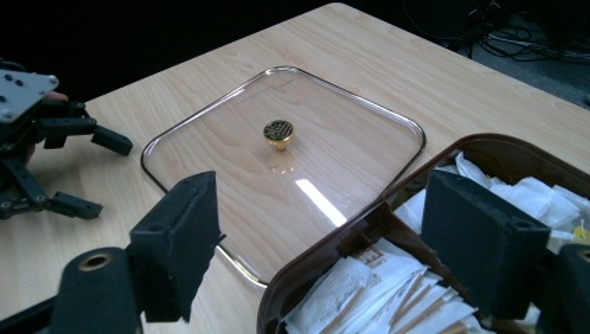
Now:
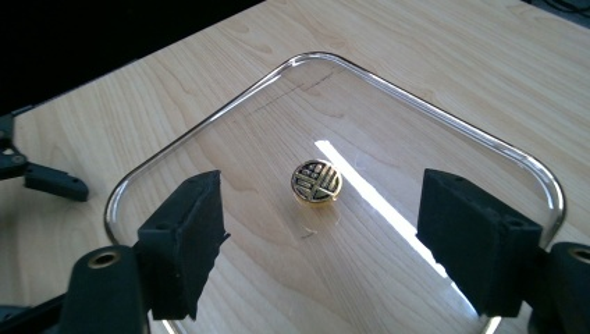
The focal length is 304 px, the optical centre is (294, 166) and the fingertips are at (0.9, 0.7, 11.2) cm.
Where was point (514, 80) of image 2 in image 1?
[409, 81]
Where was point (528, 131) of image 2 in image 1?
[413, 109]
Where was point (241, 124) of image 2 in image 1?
[231, 109]
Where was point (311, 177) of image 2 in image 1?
[275, 129]
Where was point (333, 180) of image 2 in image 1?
[288, 130]
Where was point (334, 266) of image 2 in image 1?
[290, 181]
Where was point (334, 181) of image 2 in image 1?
[289, 130]
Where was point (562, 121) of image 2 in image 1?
[433, 103]
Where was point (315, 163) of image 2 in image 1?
[278, 122]
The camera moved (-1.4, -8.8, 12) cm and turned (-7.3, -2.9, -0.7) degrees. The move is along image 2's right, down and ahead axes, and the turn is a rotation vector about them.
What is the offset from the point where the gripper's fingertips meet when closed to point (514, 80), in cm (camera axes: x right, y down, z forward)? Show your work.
Same point in image 1: (409, 81)
Lens distortion: small
With the camera's turn undone = (409, 81) rotated by (7.3, 2.9, 0.7) degrees = (434, 37)
Disparity in x = 434 - 514 = -80 px
Pixels from centre = 434 - 294 = 140 px
Depth = (focal length * move right - pixels from centre * move ahead) / disparity = (304 * (-1.4) - 140 * 12) / (-80) = (-425.6 - 1680) / (-80) = -2105.6 / (-80) = 26.3 cm
Right of the camera ≈ 19.2 cm
Down from the camera ≈ -7.6 cm
From the fingertips = (right, down, depth) - fingertips = (19.2, -7.6, 26.3) - (0.9, 0.7, 11.2) = (18.3, -8.3, 15.1) cm
Would the fingertips close on that exact spot? no
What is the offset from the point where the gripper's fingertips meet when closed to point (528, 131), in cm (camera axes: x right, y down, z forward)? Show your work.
Same point in image 1: (413, 109)
Lens distortion: small
With the camera's turn undone = (413, 109) rotated by (7.3, 2.9, 0.7) degrees = (436, 68)
Disparity in x = 436 - 528 = -92 px
Pixels from centre = 436 - 294 = 142 px
Depth = (focal length * move right - pixels from centre * move ahead) / disparity = (304 * (-1.4) - 142 * 12) / (-92) = (-425.6 - 1704) / (-92) = -2129.6 / (-92) = 23.1 cm
Right of the camera ≈ 18.0 cm
Down from the camera ≈ -2.7 cm
From the fingertips = (right, down, depth) - fingertips = (18.0, -2.7, 23.1) - (0.9, 0.7, 11.2) = (17.1, -3.4, 11.9) cm
Would the fingertips close on that exact spot? no
